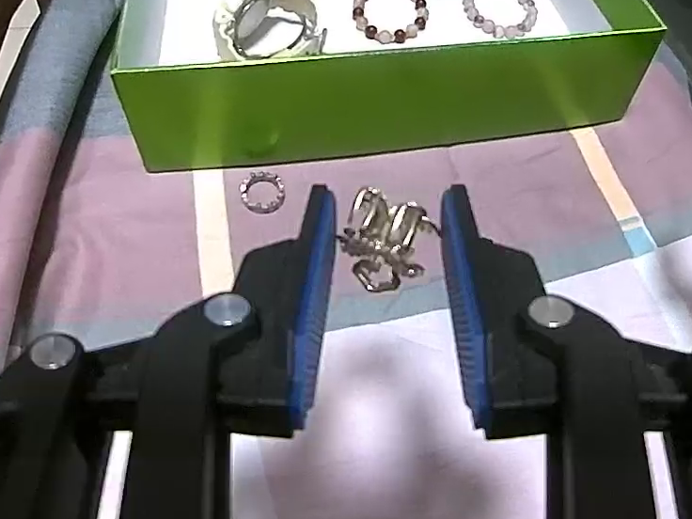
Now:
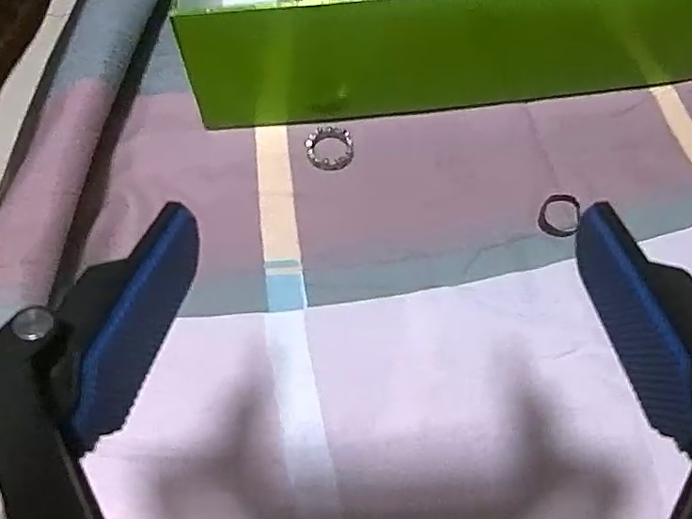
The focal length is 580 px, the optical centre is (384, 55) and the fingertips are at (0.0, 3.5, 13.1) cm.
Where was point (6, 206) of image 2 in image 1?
out of view
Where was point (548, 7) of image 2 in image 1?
[470, 59]
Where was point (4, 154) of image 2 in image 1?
out of view
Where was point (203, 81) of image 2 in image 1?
[143, 129]
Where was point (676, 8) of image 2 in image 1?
[599, 55]
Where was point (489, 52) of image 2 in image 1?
[414, 99]
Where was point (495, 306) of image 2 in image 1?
[416, 343]
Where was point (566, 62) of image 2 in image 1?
[488, 107]
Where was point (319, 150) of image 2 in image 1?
[252, 194]
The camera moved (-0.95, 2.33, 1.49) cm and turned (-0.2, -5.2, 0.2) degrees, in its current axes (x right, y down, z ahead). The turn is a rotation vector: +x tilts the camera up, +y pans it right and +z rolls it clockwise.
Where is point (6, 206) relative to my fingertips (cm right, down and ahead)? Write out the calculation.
Same point in image 1: out of view, so can't triangulate
Depth: about 18.8 cm
Right of the camera: about -15.0 cm
Down from the camera: about 6.0 cm
From the fingertips = (right, down, depth) - fingertips = (-15.0, 6.0, 18.8) - (0.0, 3.5, 13.1) = (-15.0, 2.5, 5.7) cm
Between the fingers? no
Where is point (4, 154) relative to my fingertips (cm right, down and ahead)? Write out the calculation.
Same point in image 1: out of view, so can't triangulate
Depth: about 19.6 cm
Right of the camera: about -15.4 cm
Down from the camera: about 4.0 cm
From the fingertips = (right, down, depth) - fingertips = (-15.4, 4.0, 19.6) - (0.0, 3.5, 13.1) = (-15.4, 0.5, 6.5) cm
Between the fingers? no
